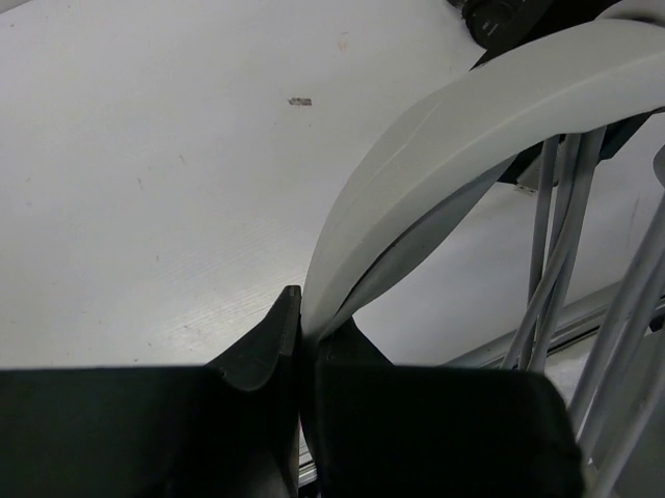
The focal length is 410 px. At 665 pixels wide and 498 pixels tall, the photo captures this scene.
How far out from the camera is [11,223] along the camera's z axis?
0.537 metres

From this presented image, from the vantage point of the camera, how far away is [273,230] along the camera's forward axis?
524 mm

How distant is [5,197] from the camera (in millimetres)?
542

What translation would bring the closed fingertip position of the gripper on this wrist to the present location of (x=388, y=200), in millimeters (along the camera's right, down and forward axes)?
(17, -27, -68)

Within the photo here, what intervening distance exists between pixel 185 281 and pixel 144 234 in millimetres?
83

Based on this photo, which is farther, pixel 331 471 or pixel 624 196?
pixel 624 196

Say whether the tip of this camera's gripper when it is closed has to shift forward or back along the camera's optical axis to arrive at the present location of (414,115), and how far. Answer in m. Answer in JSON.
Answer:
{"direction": "back", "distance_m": 0.058}

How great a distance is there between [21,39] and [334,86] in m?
0.447

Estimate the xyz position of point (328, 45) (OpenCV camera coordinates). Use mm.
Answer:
(-5, -283, 552)

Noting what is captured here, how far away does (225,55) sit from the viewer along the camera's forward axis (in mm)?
555

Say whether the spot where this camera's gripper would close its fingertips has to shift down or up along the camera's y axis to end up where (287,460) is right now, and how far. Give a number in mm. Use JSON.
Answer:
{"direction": "down", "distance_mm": 26}

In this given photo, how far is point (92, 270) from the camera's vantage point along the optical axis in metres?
0.526

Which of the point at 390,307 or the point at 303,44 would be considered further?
the point at 303,44

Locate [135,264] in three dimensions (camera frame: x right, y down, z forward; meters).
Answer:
(-0.255, 0.015, 0.525)

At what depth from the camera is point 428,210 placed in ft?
0.261

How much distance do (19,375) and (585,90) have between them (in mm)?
84

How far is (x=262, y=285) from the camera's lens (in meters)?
0.517

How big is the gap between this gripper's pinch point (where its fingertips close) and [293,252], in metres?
0.374

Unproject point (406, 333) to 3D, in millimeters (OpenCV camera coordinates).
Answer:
(92, 100, 503)

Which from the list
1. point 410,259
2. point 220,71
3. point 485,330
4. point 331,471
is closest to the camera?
point 331,471

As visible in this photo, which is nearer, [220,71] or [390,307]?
[390,307]

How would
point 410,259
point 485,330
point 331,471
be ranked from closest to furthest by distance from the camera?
point 331,471 → point 410,259 → point 485,330

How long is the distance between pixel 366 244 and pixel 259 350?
0.107 feet

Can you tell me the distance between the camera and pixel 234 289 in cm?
51.7

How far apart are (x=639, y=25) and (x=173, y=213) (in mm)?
531

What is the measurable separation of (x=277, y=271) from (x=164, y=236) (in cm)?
15.6

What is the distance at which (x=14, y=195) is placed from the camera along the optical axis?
54.2 cm
